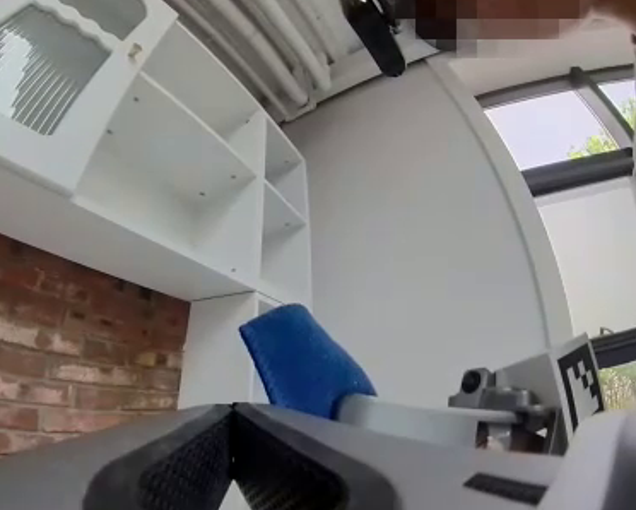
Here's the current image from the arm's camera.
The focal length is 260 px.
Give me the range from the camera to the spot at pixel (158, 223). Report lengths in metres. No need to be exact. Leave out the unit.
0.59
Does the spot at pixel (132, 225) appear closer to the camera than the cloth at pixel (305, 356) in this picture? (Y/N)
N
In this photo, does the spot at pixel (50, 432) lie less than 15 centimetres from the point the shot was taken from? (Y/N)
N
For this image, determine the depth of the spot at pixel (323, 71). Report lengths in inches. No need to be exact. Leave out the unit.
52
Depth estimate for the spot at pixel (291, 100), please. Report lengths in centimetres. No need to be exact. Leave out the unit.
146
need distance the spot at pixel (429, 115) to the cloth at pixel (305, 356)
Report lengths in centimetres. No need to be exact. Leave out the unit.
153
